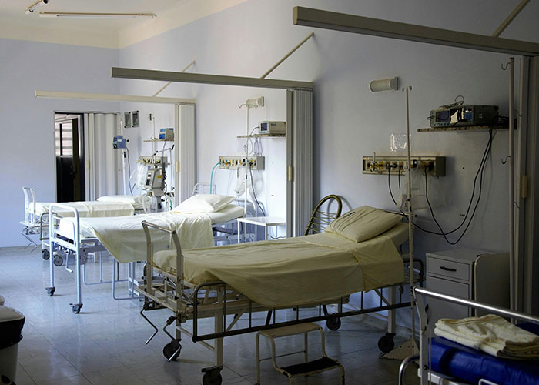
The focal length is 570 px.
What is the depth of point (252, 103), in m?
7.137
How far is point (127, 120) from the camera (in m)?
10.883
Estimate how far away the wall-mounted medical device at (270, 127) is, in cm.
672.3
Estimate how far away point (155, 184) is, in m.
7.879
